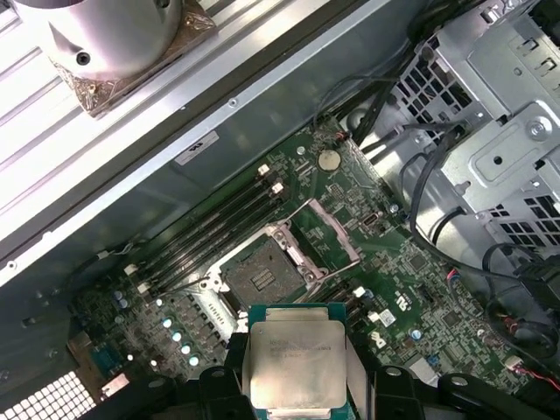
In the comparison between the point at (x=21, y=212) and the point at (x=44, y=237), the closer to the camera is the point at (x=44, y=237).
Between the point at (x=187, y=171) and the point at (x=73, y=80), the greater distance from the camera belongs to the point at (x=73, y=80).
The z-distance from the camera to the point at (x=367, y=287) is 31.3 cm.
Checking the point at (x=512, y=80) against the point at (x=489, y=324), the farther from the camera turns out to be the point at (x=489, y=324).
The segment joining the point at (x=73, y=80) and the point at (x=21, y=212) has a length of 14.0 cm.
